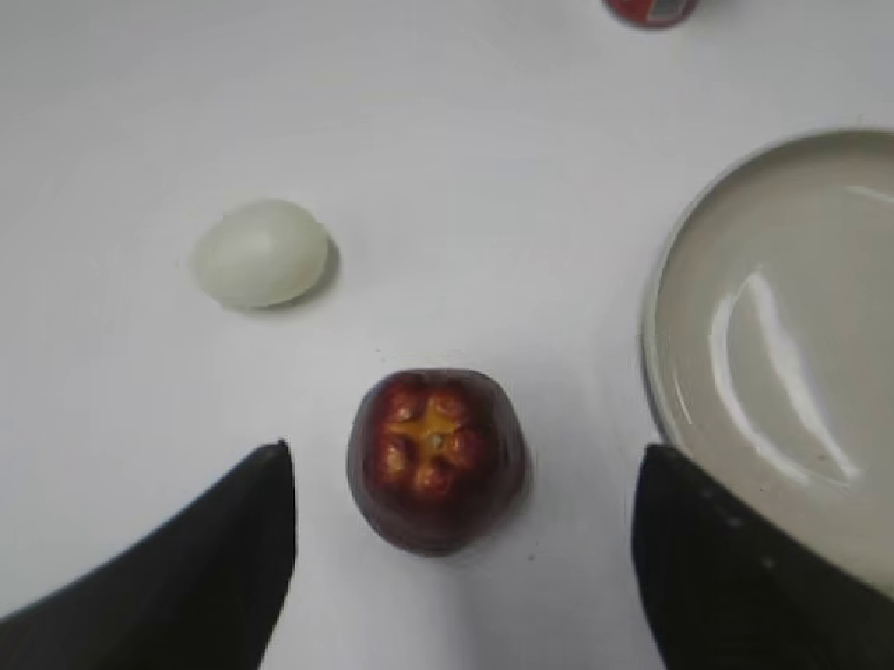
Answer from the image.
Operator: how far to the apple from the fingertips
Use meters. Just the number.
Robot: 0.109
